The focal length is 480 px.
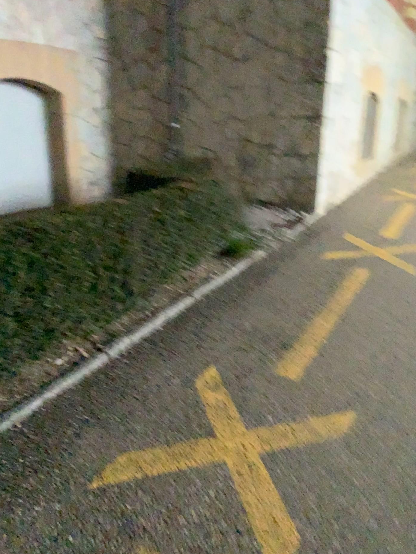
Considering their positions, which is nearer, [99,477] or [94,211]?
[99,477]

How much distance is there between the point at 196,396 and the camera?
94.1 inches

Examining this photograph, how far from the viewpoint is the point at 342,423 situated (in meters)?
2.17

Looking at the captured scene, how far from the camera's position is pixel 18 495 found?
181cm

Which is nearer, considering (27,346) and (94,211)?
(27,346)

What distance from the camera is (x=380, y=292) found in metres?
3.75

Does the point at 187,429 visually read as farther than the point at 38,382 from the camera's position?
No

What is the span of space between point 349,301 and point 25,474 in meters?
2.46

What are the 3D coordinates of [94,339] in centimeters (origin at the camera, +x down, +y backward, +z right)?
(35, -266, -63)

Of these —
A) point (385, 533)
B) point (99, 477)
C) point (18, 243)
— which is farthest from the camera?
point (18, 243)

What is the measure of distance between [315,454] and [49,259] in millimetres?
1560

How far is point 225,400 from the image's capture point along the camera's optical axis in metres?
2.29

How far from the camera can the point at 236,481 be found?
6.16 ft

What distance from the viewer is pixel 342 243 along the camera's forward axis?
15.5ft

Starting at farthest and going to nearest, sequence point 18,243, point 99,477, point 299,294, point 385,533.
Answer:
point 299,294 > point 18,243 > point 99,477 > point 385,533

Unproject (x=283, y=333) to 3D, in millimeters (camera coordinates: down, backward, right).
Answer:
(368, -3132, 498)

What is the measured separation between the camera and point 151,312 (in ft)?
10.3

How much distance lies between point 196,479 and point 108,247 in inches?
52.3

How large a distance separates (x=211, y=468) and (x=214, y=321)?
134cm

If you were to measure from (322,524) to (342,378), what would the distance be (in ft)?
3.22

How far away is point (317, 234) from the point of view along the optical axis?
4.97 metres

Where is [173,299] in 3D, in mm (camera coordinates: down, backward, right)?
(159, -3387, -244)

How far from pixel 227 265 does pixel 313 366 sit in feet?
4.96
